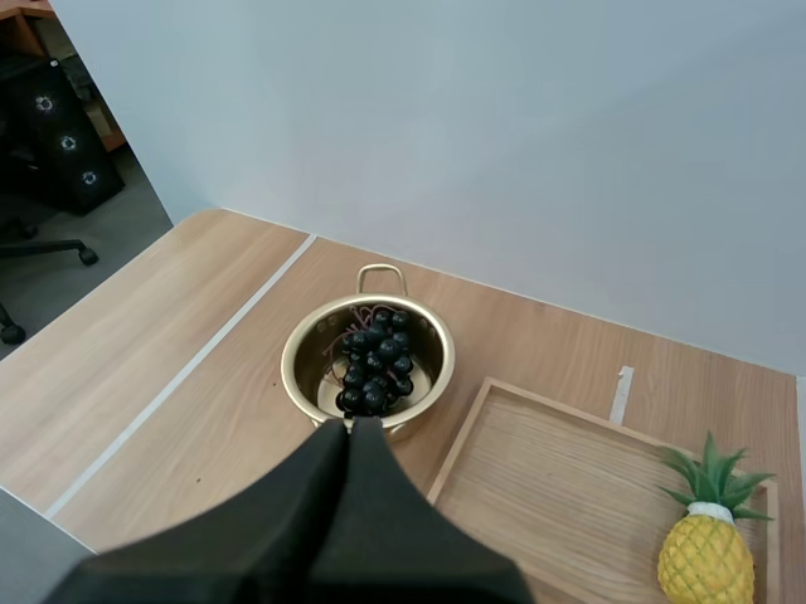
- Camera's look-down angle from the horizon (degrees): 45
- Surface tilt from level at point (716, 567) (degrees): 10
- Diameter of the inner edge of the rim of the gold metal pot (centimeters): 15.0
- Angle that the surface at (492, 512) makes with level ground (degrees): 0
